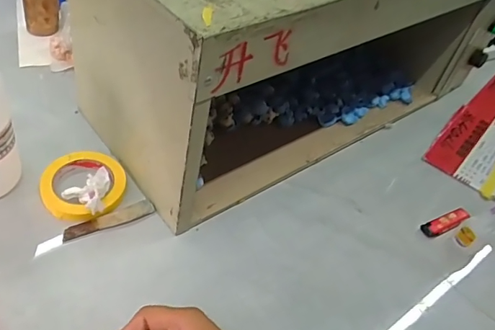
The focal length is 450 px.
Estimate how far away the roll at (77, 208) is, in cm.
59.3
